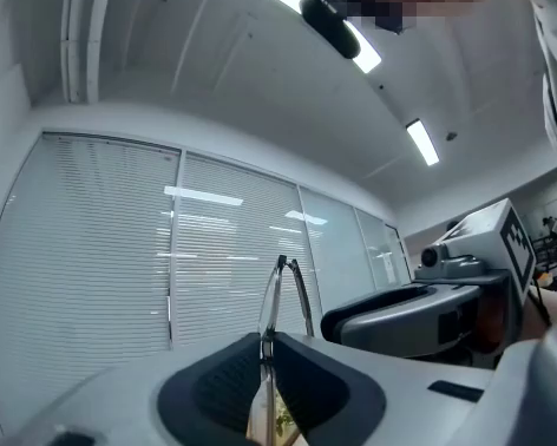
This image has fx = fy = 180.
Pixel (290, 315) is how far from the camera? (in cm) 113.2 cm.
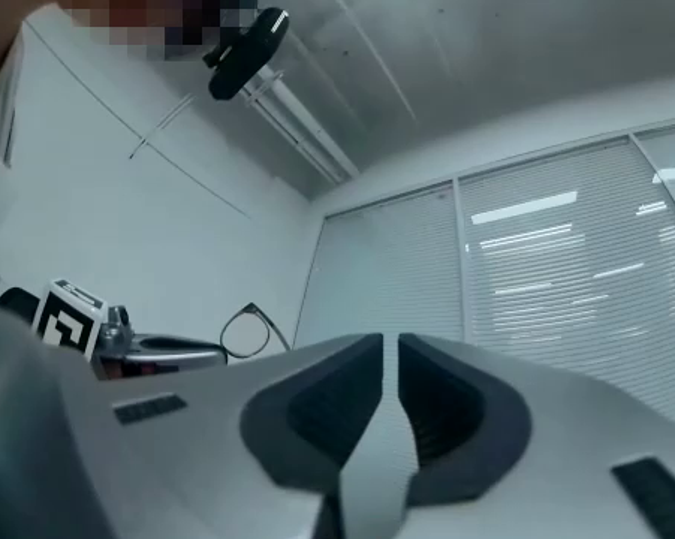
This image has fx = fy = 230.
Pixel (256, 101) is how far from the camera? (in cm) 131.8 cm.
